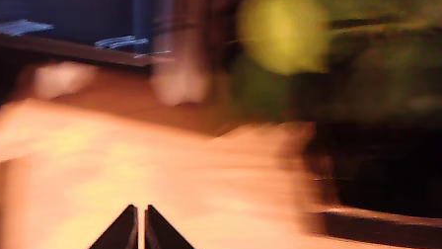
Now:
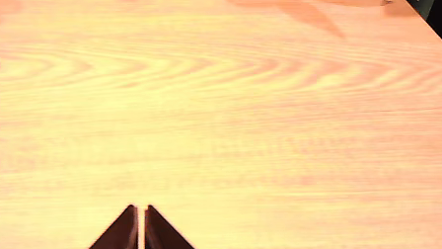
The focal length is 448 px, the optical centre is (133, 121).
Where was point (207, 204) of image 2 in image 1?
out of view
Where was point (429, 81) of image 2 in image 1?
out of view
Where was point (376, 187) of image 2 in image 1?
out of view
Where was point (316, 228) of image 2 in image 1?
out of view
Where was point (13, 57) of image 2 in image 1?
out of view
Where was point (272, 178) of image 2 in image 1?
out of view
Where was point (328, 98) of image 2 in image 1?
out of view
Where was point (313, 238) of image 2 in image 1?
out of view
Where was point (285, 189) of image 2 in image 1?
out of view
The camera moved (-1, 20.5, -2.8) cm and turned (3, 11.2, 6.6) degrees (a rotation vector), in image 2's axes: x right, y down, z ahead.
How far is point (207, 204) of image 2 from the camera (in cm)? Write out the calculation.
In image 1: out of view, so can't triangulate
Depth by eye: about 23.9 cm
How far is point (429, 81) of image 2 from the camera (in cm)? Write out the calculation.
In image 1: out of view, so can't triangulate
Depth by eye: about 30.9 cm
